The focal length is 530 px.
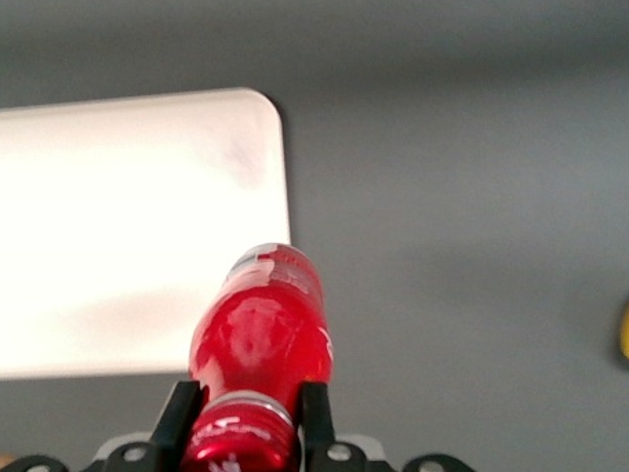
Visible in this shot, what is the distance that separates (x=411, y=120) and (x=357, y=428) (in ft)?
1.02

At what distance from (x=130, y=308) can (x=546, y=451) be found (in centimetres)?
44.6

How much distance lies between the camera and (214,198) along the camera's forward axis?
0.51 meters

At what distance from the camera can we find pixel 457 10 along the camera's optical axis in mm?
496

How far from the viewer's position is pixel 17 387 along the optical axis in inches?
20.98

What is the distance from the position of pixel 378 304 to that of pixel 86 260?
294 millimetres

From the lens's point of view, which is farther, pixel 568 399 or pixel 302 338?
pixel 568 399

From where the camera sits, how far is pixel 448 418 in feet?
1.80

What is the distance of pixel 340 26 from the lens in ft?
1.62

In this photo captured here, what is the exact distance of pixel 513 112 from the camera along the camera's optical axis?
509 mm

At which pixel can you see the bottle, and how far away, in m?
(260, 342), 0.170 m

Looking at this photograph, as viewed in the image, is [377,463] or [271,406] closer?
[377,463]

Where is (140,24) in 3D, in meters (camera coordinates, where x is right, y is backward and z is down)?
(-0.166, -0.490, -0.201)

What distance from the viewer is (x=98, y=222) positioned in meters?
0.51

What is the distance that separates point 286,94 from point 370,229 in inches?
6.00

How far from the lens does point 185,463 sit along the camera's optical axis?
12.2 centimetres

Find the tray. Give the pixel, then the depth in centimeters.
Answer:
(93, 231), 51.2 centimeters

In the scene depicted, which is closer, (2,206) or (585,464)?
(2,206)

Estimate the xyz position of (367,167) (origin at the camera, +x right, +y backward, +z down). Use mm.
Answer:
(50, -513, -65)
